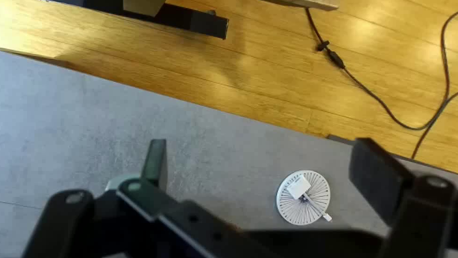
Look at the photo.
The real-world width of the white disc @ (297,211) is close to 10.5 cm.
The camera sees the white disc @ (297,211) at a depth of 62.5 cm.
